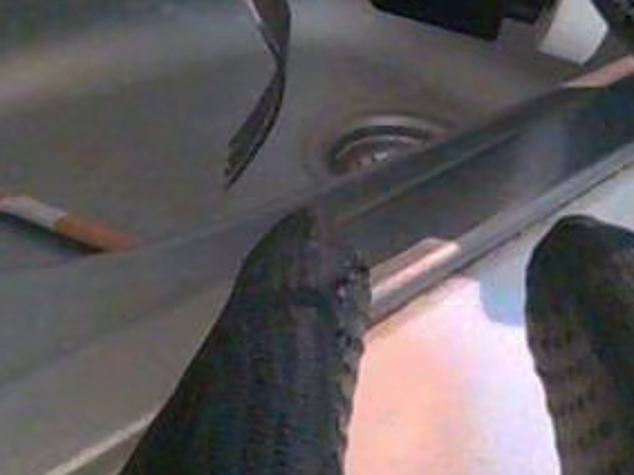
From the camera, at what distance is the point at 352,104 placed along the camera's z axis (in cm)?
54.7

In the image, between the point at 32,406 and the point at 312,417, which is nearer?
the point at 312,417

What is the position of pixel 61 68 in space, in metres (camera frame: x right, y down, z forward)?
(-0.142, -0.095, 0.506)

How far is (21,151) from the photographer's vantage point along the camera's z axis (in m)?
0.47

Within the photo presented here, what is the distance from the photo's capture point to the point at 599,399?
75 mm

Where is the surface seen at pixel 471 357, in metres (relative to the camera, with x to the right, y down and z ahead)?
(0.023, 0.017, 0.131)

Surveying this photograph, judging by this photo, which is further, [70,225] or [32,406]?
[70,225]

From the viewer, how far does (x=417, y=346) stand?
13.1 centimetres

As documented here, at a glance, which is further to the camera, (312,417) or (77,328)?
(77,328)

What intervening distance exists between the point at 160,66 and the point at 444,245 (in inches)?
16.52

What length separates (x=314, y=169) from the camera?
0.50 metres

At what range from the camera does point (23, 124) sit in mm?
481

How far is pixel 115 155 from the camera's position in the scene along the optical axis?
0.47 metres

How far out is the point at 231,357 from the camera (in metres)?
0.08

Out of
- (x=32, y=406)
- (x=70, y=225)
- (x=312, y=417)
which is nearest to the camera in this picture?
(x=312, y=417)

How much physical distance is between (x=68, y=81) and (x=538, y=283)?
17.74 inches

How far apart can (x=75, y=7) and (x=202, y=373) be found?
18.55 inches

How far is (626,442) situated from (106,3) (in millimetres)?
497

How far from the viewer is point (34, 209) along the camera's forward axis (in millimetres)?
428

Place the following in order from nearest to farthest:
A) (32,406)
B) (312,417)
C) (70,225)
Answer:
(312,417)
(32,406)
(70,225)

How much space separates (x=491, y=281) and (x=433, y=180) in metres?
0.02

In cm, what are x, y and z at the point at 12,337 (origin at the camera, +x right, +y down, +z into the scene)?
(-4.1, 1.3, 12.3)

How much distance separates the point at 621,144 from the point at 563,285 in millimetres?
86
